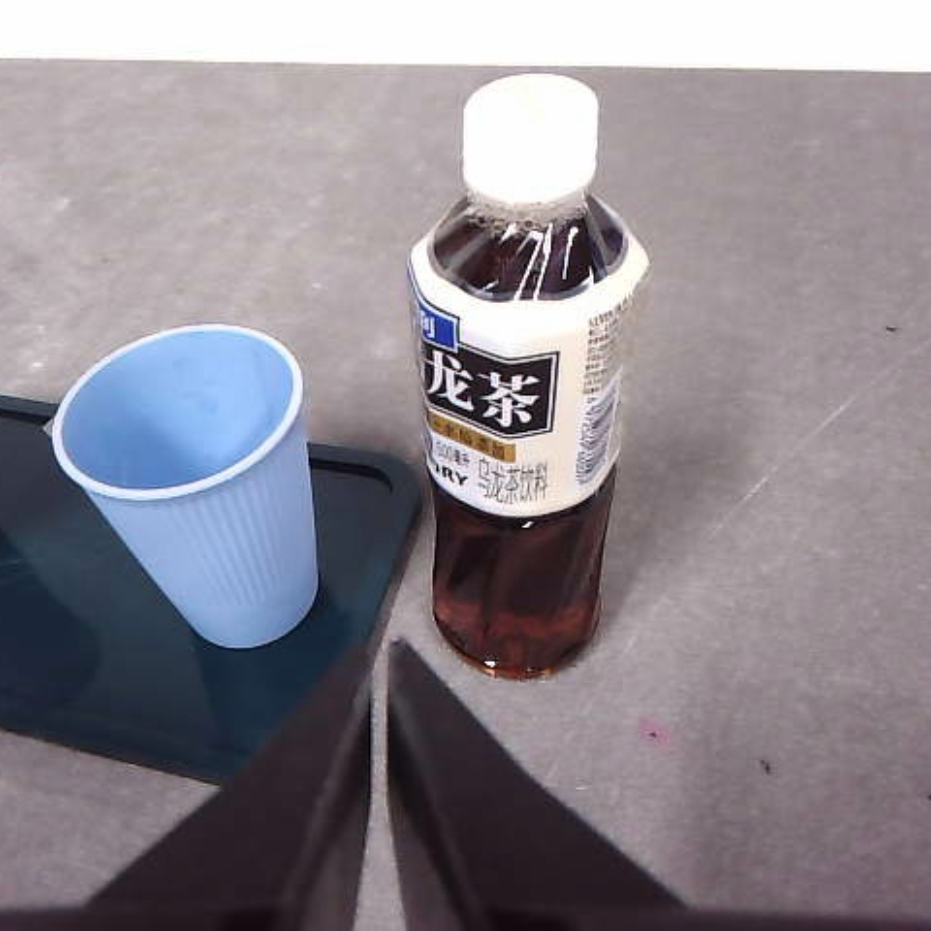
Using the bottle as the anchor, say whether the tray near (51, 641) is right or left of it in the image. left
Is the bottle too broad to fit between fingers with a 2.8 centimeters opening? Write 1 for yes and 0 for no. 1
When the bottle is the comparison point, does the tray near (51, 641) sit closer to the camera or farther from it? farther
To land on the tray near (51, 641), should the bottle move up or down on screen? down
